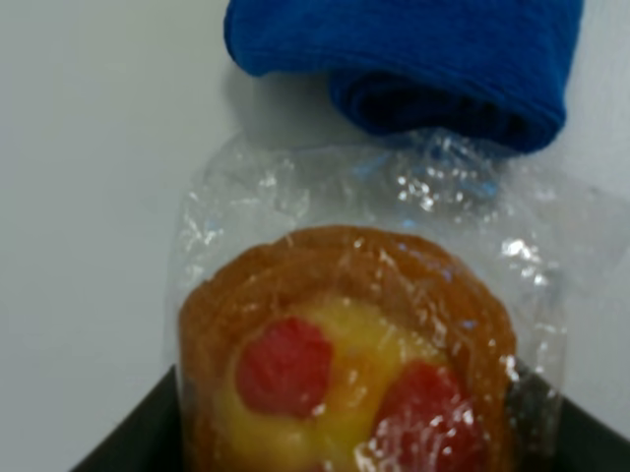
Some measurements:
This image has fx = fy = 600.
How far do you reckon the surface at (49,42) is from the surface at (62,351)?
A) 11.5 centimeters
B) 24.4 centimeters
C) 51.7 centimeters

A

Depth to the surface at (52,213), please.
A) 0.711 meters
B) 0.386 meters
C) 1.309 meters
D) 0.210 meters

D

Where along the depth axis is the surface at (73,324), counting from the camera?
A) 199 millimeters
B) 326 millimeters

A

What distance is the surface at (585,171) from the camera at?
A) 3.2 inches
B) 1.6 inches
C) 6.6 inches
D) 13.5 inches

C

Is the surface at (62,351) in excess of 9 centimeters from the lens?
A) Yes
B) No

A

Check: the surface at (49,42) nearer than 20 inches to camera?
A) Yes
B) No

A

